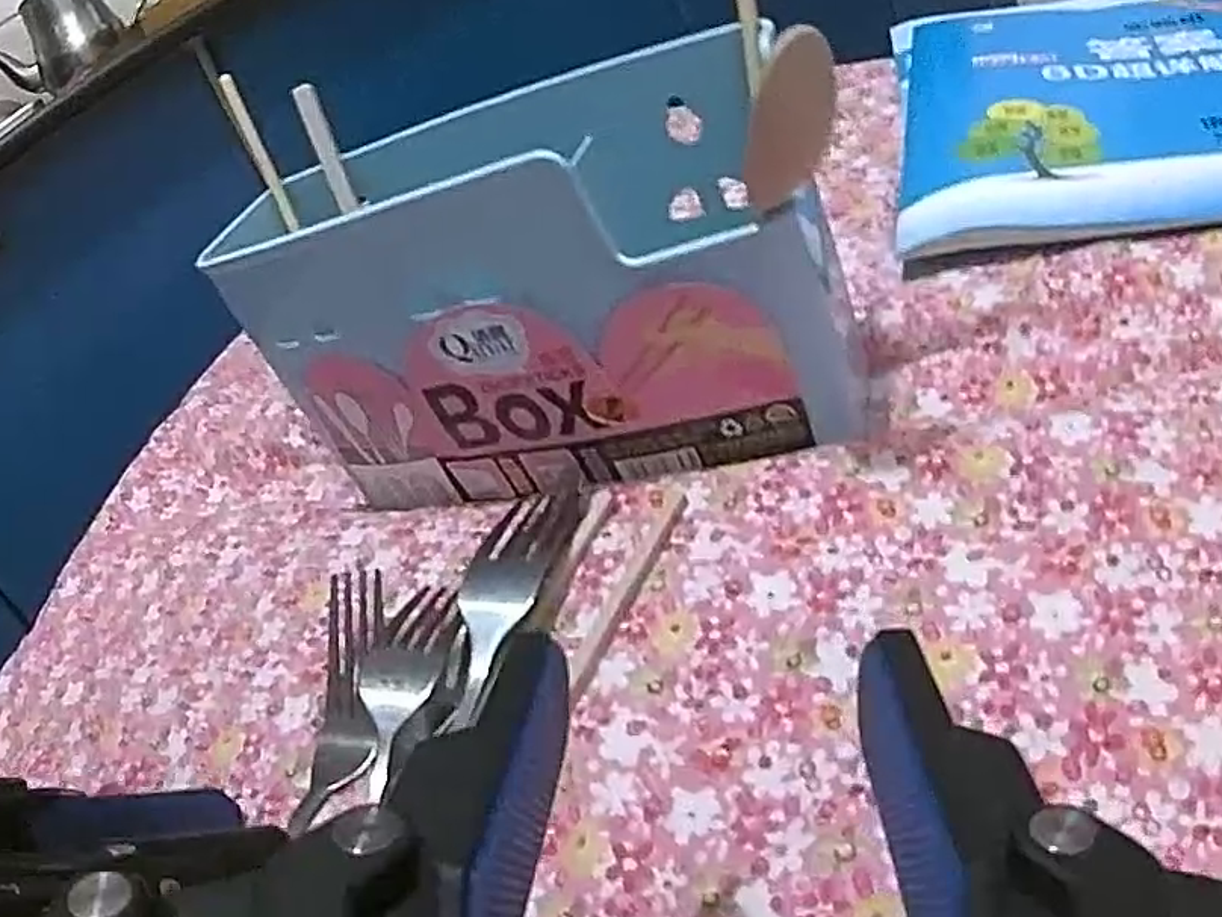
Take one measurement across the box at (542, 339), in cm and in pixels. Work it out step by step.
Physical size: about 12.7 cm
Opposite edges: (470, 108), (587, 481)
Apparent size = sqrt((587 - 470)^2 + (481 - 108)^2) = 391 px
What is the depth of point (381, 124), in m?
0.74
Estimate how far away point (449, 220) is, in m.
0.23
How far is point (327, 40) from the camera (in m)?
0.68
